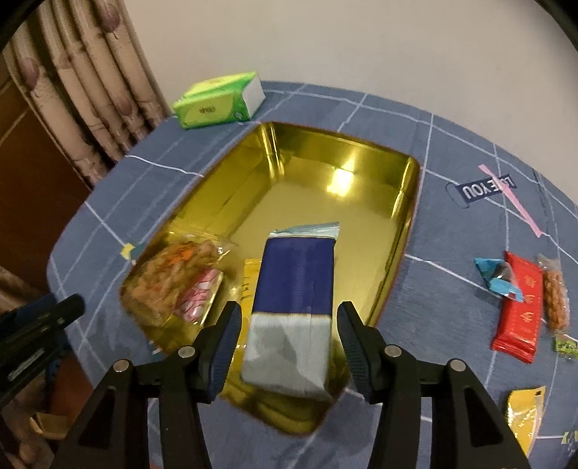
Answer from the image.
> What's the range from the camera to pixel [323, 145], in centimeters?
roughly 23.3 centimeters
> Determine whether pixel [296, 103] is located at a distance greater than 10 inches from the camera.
yes
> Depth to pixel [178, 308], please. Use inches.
roughly 6.1 inches
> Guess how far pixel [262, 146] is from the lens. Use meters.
roughly 0.255 meters
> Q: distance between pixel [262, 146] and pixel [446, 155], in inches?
roughly 9.6 inches
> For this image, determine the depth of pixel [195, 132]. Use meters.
roughly 0.349 meters
